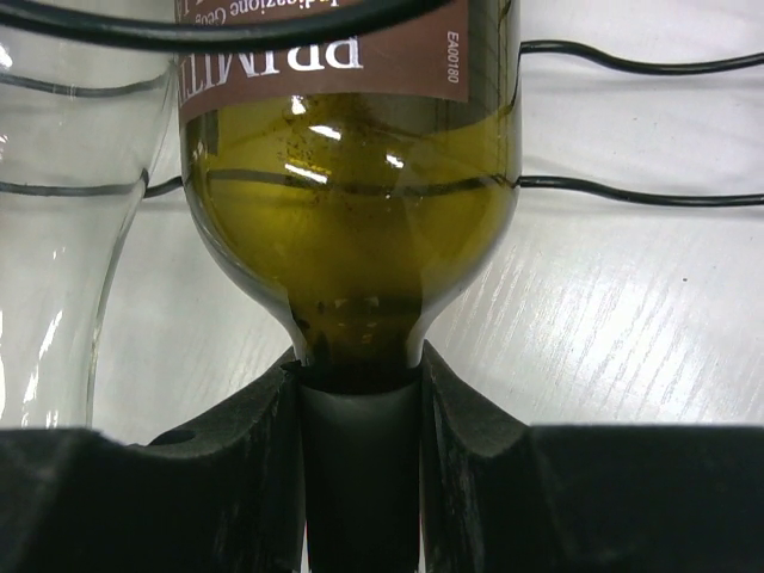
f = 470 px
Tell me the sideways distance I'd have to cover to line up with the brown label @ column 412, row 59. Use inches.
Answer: right by 0.4
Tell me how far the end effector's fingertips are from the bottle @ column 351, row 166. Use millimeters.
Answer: 82
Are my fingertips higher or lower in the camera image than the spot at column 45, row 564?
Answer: higher
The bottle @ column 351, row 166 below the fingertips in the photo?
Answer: no
